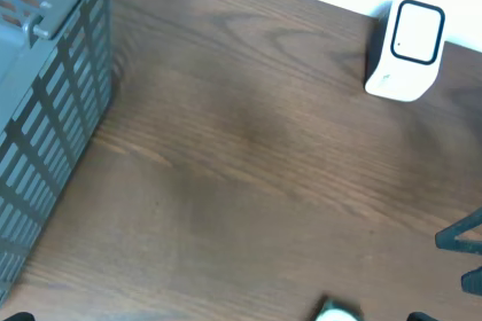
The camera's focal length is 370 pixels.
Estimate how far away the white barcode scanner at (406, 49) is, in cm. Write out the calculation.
Real size: about 10.3 cm
Opposite edges: (369, 42), (440, 57)
Size in pixels = sqrt((440 - 369)^2 + (57 - 42)^2) = 73 px
Depth = focal length * real size / size in pixels = 370 * 10.3 / 73 = 52.2 cm
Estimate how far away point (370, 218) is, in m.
0.529
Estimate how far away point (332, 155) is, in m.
0.547
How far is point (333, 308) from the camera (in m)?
0.476
